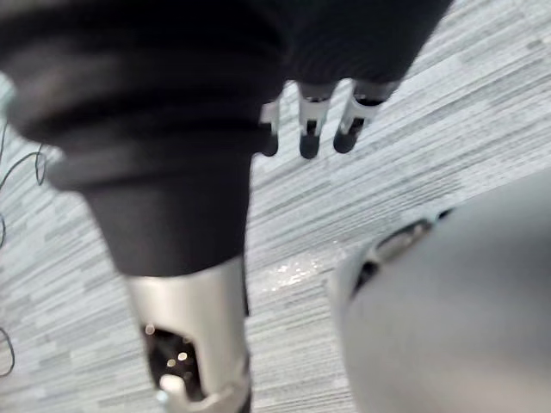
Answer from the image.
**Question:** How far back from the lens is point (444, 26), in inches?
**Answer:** roughly 19.6 inches

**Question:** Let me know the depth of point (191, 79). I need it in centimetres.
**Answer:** roughly 4.4 centimetres

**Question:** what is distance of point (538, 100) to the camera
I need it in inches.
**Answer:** roughly 16.9 inches

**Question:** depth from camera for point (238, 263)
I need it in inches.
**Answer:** roughly 2.4 inches

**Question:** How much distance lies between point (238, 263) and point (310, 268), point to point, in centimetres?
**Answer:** roughly 53.0 centimetres

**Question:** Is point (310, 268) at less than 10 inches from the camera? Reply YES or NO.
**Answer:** NO

